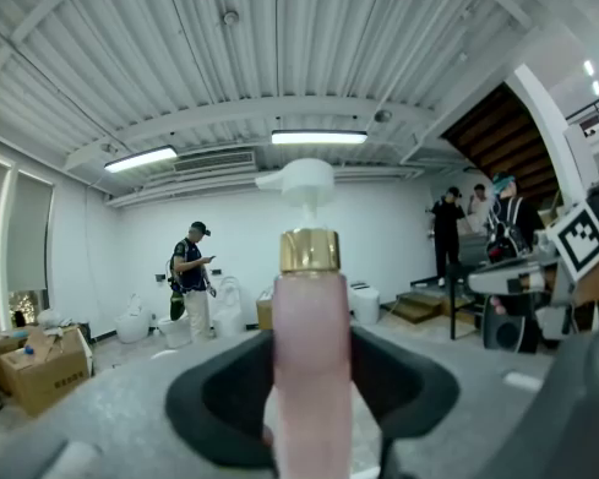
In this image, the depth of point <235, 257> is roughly 2.7 meters.
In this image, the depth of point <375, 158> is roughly 2.9 meters.
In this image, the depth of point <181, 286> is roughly 1.6 meters.
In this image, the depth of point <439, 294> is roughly 2.4 meters.
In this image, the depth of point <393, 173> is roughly 2.9 meters.
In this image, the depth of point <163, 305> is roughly 2.5 meters.
